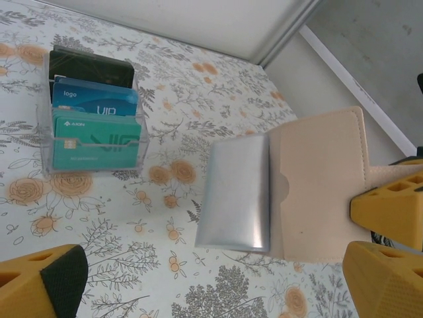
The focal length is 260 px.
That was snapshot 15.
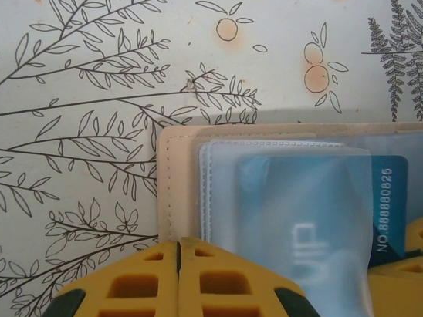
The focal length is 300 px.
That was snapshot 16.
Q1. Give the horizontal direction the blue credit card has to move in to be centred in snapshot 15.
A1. Right.

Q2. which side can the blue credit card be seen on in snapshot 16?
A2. Right.

